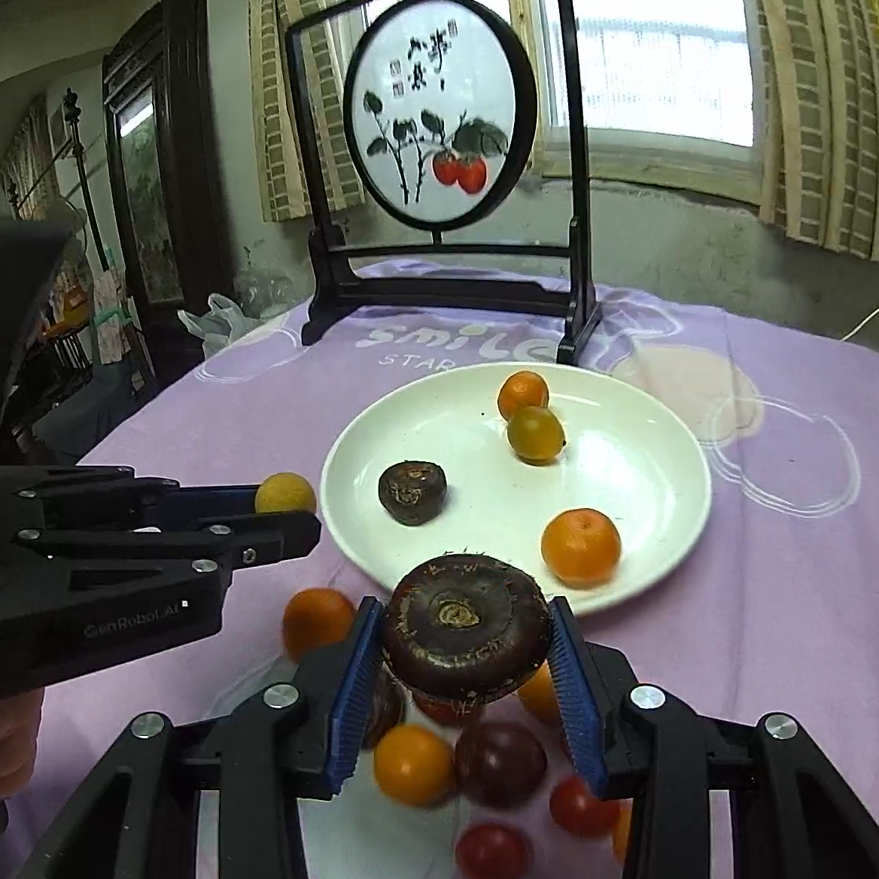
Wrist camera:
The dark chestnut is how far from the camera?
~4.0 inches
Does a 0.6 inches opening suffice to grasp the dark chestnut across its width? (Y/N)
N
